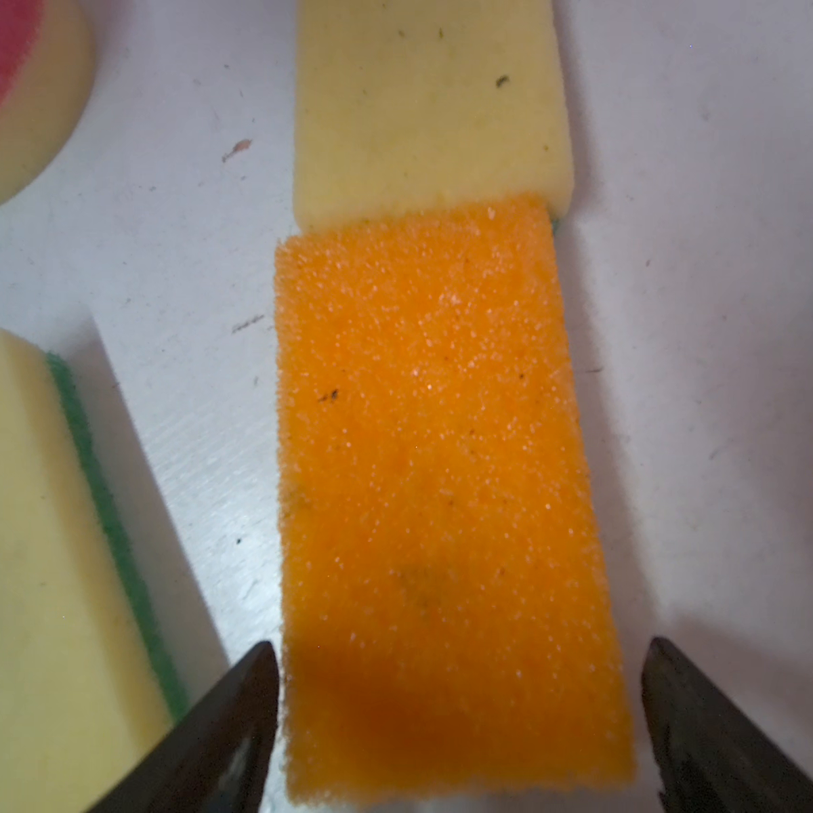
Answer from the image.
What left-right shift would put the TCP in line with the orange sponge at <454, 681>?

1 mm left

